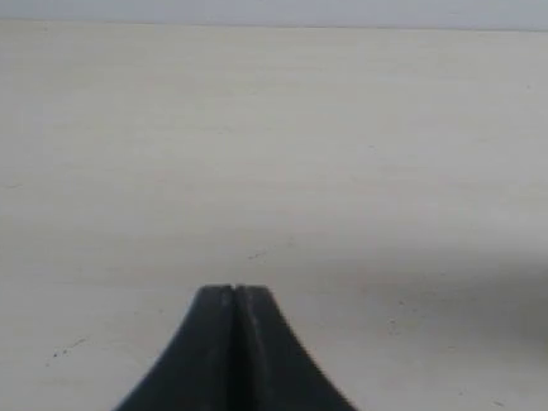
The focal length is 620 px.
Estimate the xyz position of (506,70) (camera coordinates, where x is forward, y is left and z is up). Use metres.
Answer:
(0.584, -0.213, 0.125)

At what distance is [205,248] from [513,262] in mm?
184

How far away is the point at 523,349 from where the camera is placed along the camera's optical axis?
337mm

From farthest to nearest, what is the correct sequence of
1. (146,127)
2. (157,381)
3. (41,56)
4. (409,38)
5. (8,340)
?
(409,38), (41,56), (146,127), (8,340), (157,381)

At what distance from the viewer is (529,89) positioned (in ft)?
1.83

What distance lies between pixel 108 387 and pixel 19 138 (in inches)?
9.79

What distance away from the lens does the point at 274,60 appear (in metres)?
0.59

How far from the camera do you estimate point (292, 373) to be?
0.285 feet

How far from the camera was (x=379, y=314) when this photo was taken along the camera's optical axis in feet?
1.15

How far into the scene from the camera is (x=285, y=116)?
20.12 inches

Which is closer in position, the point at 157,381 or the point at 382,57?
the point at 157,381

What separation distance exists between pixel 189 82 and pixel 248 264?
9.35 inches

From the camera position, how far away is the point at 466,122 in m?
0.51

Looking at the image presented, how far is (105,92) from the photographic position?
1.756ft

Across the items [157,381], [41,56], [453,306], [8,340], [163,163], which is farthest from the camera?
[41,56]

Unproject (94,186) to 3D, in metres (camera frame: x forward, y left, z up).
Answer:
(0.430, 0.126, 0.013)

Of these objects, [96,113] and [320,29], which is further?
[320,29]

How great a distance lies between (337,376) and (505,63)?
395mm

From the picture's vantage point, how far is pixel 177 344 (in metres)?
0.09

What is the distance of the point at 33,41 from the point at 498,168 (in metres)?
0.45

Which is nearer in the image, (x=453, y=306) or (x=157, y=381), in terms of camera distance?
(x=157, y=381)

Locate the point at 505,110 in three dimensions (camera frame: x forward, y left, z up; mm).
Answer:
(527, -190, 79)

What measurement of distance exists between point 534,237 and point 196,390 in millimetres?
368
